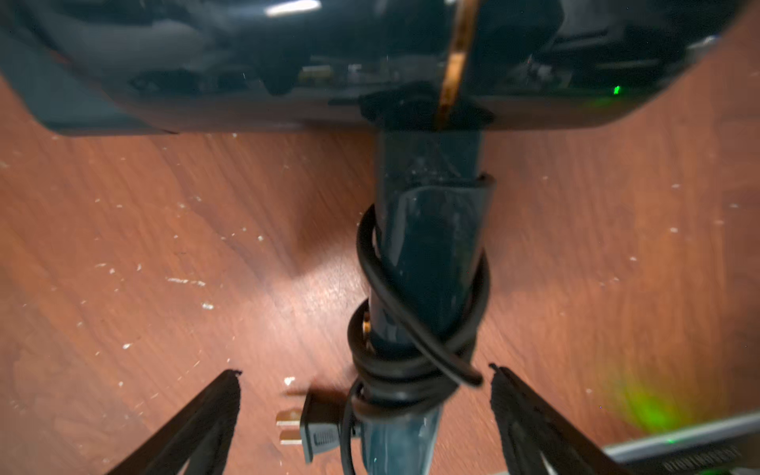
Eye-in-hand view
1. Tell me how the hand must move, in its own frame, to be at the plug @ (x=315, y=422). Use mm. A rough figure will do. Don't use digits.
Left by twenty-seven millimetres, down by fifty-five millimetres, forward by nineteen millimetres.
